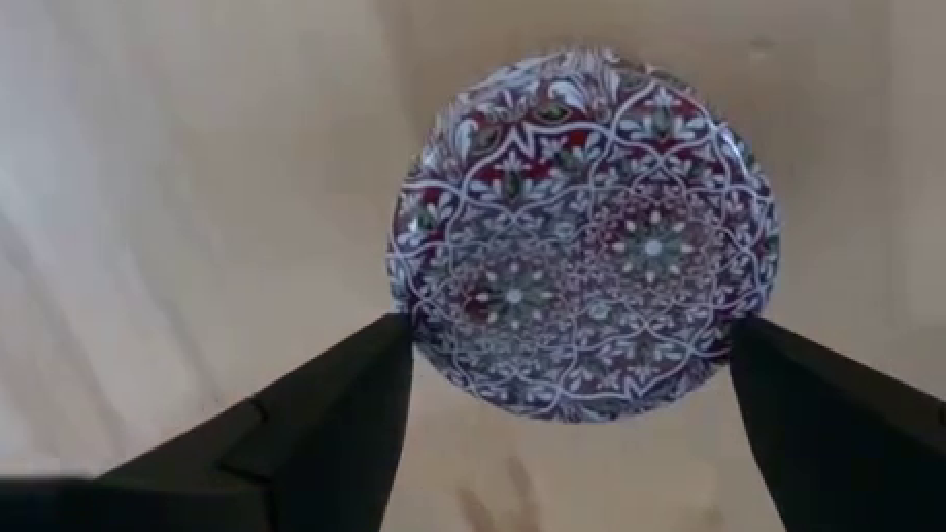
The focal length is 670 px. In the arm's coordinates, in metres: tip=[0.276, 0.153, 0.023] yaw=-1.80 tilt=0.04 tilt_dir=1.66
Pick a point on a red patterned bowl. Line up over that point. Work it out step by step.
Red patterned bowl: at (582, 236)
Where the gripper would land: (583, 344)
Gap right in the image ≈ -0.001 m
Gap up in the image ≈ 0.020 m
Image right, in the arm's axes = (cos(yaw), sin(yaw)) = (cos(-1.80), sin(-1.80)) = (-0.227, -0.974)
Image up, in the arm's axes = (-sin(yaw), cos(yaw)) = (0.974, -0.227)
Move = gap right × image right + gap up × image up = -0.001 × (-0.227, -0.974) + 0.020 × (0.974, -0.227) = (0.020, -0.004) m
New position = tip + move = (0.276, 0.153) + (0.020, -0.004) = (0.296, 0.149) m
Length of the move = √(0.020² + (-0.004)²) = 0.02040 m
Lined up to begin with (within 0.02 m)? 0.02040 ≥ 0.02, so no
